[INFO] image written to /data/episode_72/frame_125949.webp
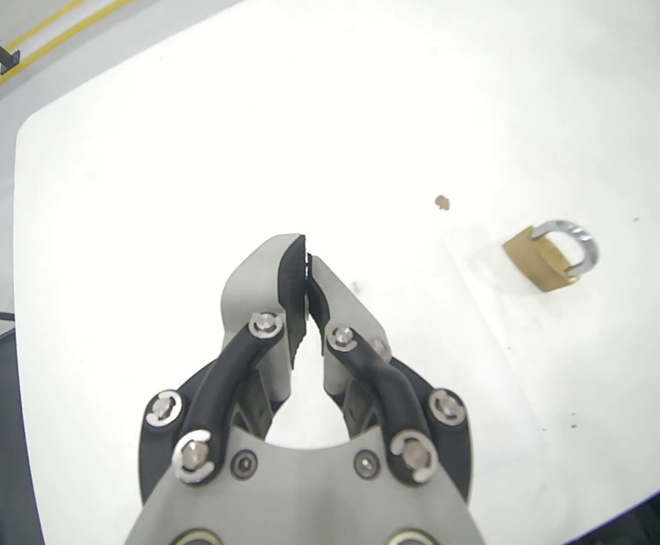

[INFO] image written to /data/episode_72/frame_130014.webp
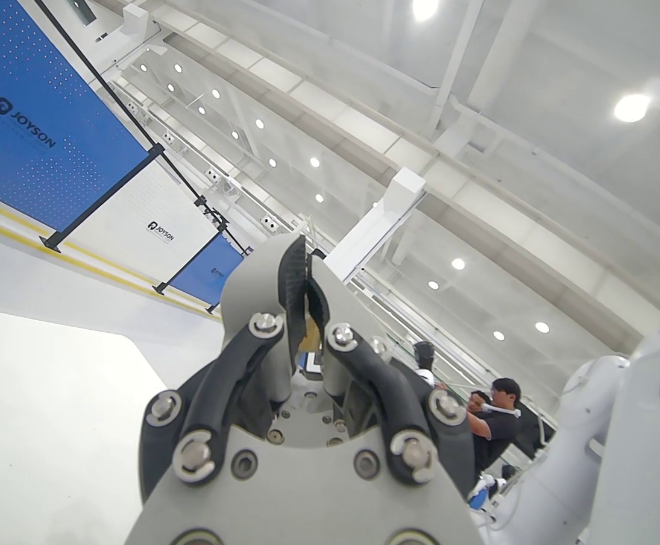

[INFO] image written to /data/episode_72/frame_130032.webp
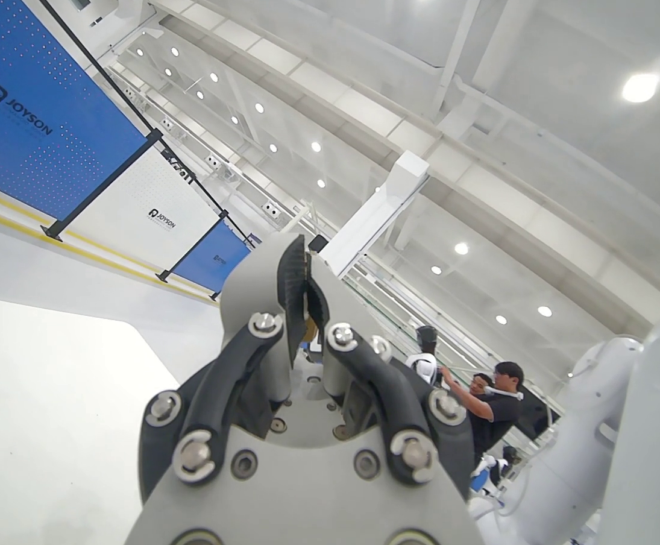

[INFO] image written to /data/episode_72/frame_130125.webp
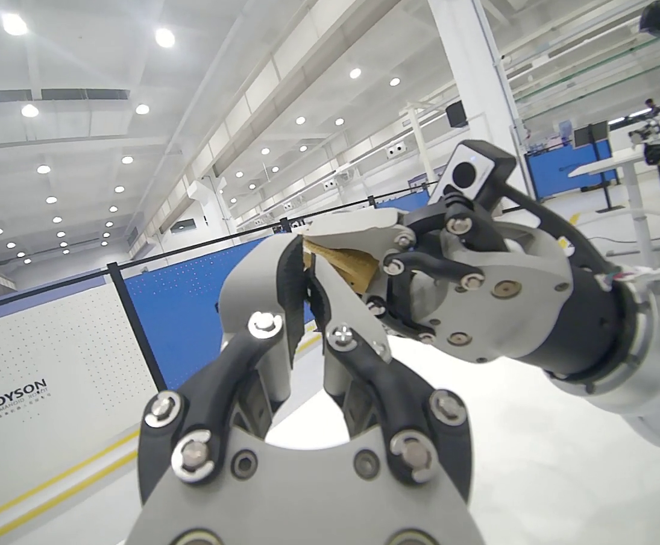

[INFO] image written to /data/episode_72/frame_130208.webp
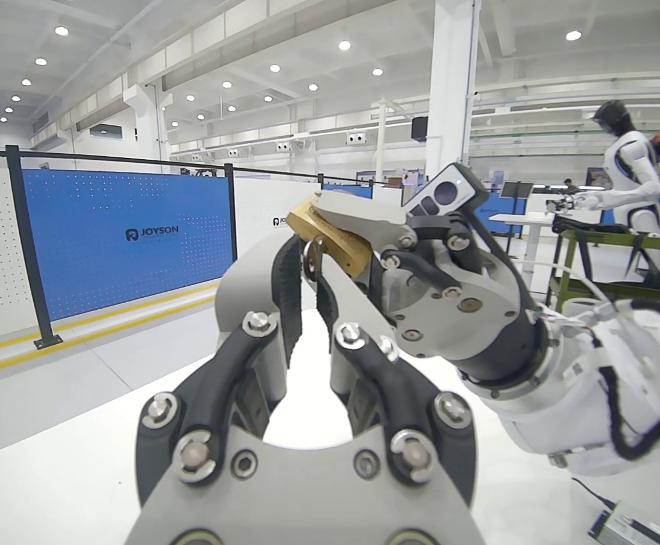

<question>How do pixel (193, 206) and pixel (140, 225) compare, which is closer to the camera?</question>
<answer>pixel (140, 225)</answer>
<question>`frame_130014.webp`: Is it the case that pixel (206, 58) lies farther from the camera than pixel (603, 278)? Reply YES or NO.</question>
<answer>YES.</answer>
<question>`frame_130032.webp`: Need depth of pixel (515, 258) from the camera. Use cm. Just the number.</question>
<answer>559.9</answer>
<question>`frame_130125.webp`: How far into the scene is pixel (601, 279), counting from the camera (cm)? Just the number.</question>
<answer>17.0</answer>
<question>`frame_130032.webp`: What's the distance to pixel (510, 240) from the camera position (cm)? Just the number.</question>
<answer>552.6</answer>
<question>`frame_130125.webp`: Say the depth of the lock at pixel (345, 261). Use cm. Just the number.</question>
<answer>17.5</answer>
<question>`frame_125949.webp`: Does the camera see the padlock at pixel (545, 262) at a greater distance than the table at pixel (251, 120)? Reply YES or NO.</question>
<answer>NO.</answer>
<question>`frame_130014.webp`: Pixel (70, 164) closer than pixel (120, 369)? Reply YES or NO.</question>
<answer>NO.</answer>
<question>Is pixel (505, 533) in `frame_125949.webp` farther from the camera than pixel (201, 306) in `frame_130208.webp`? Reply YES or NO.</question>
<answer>NO.</answer>
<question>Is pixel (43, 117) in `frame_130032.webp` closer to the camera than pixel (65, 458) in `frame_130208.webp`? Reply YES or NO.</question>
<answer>NO.</answer>
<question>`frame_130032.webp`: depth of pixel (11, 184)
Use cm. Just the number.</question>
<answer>155.5</answer>
